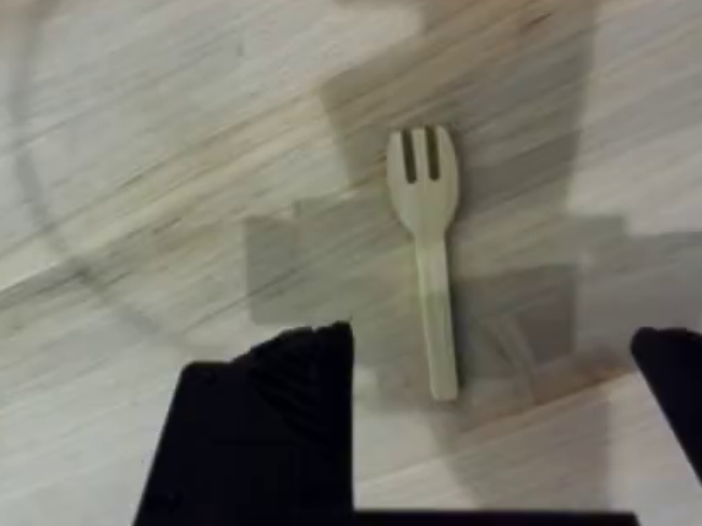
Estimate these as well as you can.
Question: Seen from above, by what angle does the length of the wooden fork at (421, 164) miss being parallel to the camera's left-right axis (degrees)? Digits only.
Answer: 86

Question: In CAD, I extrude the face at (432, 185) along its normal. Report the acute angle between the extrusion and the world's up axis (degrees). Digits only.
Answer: 3

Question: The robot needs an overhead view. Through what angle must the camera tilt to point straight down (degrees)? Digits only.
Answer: 19

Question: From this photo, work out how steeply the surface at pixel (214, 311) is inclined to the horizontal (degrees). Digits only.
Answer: 0

